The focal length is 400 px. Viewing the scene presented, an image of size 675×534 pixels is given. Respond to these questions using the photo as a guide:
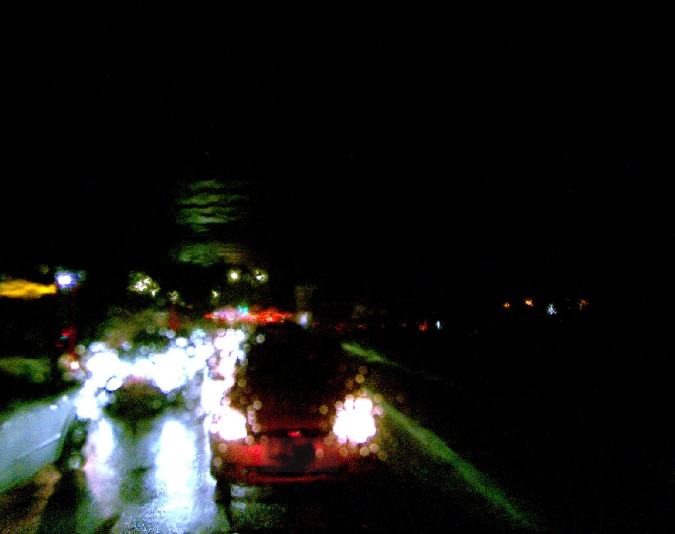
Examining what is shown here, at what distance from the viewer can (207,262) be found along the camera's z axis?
2152cm

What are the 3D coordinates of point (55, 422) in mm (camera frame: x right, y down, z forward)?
(-2838, 1525, 3528)

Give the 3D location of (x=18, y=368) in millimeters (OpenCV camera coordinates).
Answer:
(-3114, 961, 3471)

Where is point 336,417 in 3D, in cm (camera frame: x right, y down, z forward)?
(-1, 139, 357)

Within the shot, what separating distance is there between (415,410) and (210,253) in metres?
14.4

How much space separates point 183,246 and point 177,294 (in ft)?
199

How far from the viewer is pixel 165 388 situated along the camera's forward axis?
25.0 feet

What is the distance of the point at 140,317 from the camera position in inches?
303

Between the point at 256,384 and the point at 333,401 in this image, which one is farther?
the point at 256,384

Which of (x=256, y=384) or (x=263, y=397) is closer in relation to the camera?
(x=263, y=397)

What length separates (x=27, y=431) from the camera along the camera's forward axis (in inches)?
121

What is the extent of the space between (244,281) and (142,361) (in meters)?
72.7

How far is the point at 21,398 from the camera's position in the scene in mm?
3614

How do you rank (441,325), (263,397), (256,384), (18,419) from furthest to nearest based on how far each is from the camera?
1. (441,325)
2. (256,384)
3. (263,397)
4. (18,419)

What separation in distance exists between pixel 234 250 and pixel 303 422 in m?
15.6

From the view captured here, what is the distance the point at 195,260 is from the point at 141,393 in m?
13.7

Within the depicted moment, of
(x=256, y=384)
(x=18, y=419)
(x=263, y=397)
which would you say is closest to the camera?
(x=18, y=419)

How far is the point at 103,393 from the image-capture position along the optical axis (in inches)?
283

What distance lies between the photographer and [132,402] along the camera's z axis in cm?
737

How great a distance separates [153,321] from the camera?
7833 millimetres

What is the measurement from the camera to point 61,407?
3682mm

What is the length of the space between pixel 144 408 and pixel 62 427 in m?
4.17
